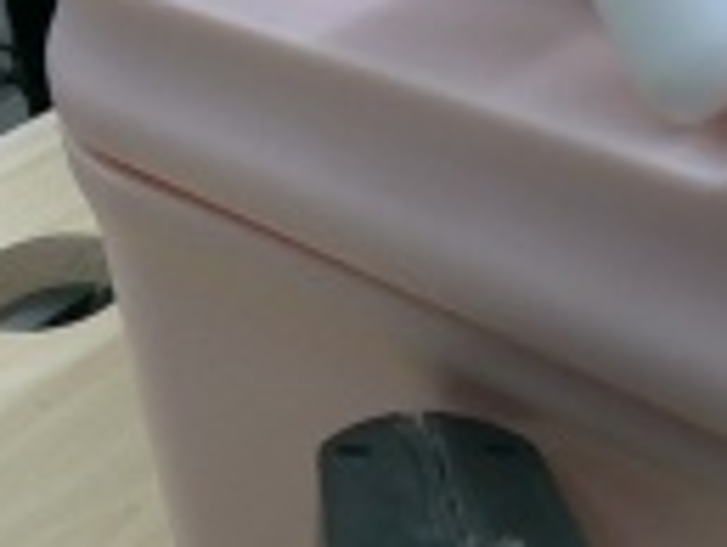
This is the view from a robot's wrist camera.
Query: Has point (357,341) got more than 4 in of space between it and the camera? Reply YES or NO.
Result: YES
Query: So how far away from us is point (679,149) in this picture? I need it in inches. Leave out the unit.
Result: 3.5
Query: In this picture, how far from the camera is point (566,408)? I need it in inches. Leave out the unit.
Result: 4.0
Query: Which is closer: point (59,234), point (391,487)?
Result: point (391,487)
